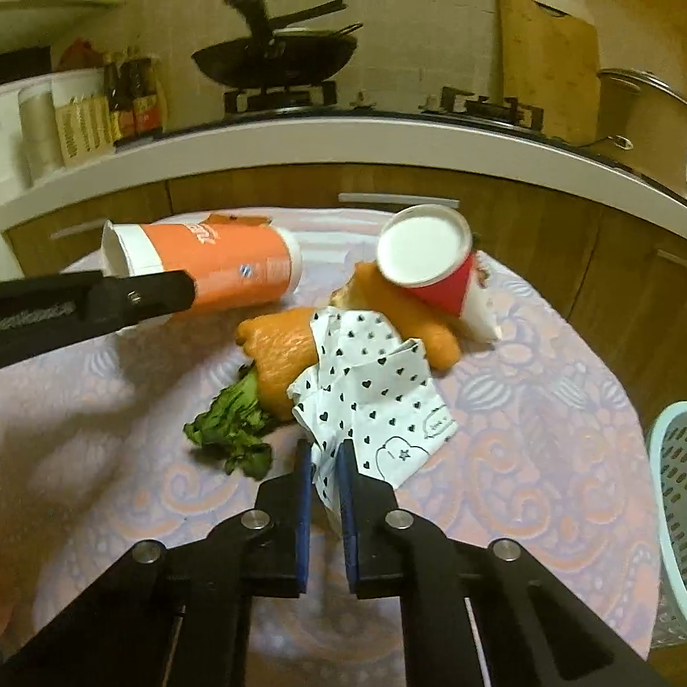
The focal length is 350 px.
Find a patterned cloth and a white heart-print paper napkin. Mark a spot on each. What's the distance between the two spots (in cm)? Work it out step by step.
Patterned cloth: at (92, 469), depth ≈ 15.1 cm
White heart-print paper napkin: at (369, 390), depth ≈ 14.7 cm
Gap across the image ≈ 15.0 cm
Depth gap = 15.1 - 14.7 = 0.4 cm
Straight-line distance = √(gap across the image² + depth gap²) = √(15.0² + 0.4²) = 15.0 cm
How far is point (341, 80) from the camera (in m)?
0.670
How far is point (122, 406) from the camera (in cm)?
18.1
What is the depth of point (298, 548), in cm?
7.3
